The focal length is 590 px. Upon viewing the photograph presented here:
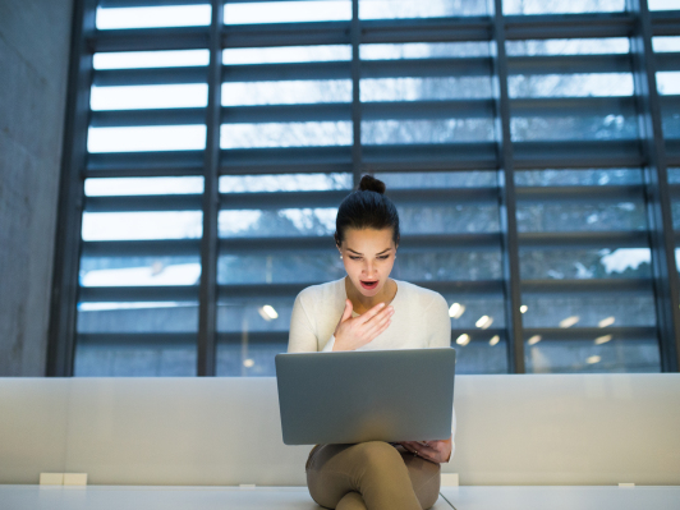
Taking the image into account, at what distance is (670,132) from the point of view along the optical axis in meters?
4.79

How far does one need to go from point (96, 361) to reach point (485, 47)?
13.4ft

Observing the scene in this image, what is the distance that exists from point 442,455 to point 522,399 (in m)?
0.65

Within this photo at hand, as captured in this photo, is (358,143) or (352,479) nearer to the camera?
(352,479)

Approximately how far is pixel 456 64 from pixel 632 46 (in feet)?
4.71

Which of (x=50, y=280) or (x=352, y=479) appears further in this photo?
(x=50, y=280)

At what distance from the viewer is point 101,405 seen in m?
2.16

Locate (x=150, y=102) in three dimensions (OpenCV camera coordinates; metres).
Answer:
(-1.61, -1.29, 4.99)

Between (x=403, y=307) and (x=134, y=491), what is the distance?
1.08 m

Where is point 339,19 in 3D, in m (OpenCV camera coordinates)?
(-0.01, -2.00, 5.04)

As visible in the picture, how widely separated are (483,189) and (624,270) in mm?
1245

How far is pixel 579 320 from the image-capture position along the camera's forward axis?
465cm

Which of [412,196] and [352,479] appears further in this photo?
[412,196]

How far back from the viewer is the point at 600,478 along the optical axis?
2.05m

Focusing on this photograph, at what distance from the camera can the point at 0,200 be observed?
3.85 metres

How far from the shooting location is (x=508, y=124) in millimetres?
4673

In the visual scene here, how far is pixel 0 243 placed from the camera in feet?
12.6

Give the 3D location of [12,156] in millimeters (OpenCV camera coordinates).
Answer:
(-2239, -672, 3994)

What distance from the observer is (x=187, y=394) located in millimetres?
2149

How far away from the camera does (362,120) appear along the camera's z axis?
16.2ft

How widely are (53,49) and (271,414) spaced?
12.7ft
